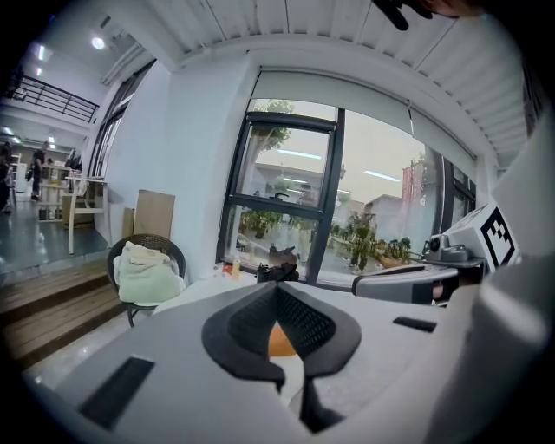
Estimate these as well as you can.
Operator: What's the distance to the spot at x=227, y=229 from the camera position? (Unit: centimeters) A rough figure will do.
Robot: 128 centimeters
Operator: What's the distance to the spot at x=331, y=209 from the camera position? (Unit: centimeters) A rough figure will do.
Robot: 105 centimeters
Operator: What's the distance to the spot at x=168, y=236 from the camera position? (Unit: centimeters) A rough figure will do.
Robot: 96 centimeters
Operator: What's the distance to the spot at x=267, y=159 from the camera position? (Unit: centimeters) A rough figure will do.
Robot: 116 centimeters
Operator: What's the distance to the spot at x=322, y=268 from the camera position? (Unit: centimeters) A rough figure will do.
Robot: 119 centimeters
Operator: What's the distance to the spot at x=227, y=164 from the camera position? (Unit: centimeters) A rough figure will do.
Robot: 107 centimeters
